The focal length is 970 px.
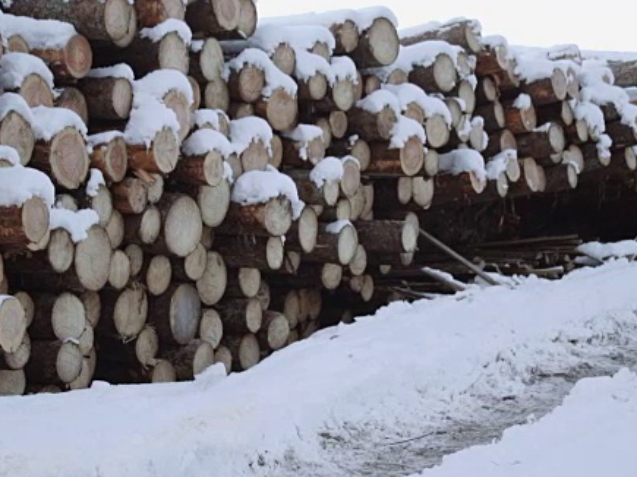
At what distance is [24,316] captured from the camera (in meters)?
4.86

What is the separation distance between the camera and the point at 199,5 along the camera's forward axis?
594cm

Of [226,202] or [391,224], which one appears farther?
[391,224]

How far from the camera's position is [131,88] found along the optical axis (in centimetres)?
547

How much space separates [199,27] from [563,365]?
3.08m

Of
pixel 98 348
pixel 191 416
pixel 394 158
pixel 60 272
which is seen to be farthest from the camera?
pixel 394 158

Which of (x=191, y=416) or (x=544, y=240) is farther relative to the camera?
(x=544, y=240)

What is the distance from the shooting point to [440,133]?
7.65 m

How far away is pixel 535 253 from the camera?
949 cm

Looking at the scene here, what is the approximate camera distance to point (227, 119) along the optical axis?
6.13 meters

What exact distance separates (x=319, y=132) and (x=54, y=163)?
237 centimetres

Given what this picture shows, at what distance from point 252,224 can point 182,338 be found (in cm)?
86

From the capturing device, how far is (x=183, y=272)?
6.12 m

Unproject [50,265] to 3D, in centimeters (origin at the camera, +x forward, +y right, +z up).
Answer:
(497, -138, -14)

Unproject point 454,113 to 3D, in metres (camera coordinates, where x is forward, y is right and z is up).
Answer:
(7.81, 1.10, 1.01)

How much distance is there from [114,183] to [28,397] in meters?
1.43

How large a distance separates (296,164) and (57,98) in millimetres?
2102

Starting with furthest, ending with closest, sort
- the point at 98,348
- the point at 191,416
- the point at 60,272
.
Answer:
the point at 98,348 > the point at 60,272 > the point at 191,416

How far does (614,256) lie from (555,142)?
157 centimetres

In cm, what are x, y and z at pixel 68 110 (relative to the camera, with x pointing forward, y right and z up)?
(505, -131, 67)

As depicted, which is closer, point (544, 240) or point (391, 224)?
point (391, 224)

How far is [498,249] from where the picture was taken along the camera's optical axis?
983 centimetres

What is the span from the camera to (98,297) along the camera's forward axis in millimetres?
5729
